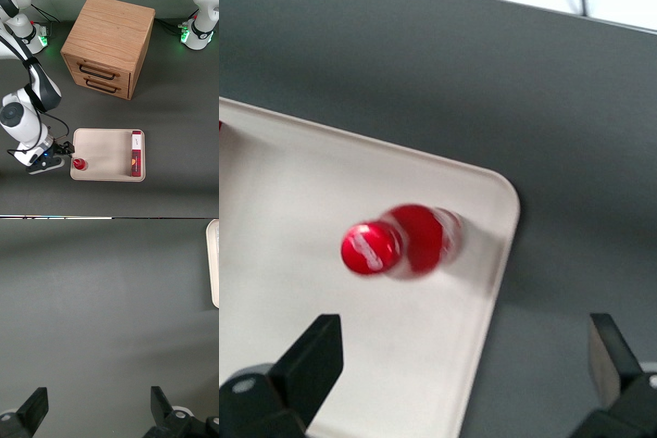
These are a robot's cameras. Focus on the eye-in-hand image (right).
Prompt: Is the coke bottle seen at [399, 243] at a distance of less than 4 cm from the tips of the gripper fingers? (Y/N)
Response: N

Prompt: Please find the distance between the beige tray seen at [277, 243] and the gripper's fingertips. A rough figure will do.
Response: 30 cm

